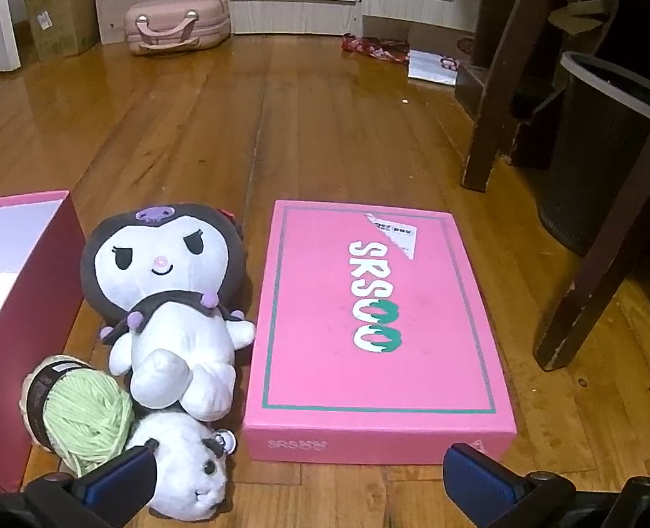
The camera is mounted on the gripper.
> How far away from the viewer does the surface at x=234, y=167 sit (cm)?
66.6
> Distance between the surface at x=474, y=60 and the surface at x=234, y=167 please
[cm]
65.5
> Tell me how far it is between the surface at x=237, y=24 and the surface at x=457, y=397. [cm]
132.4
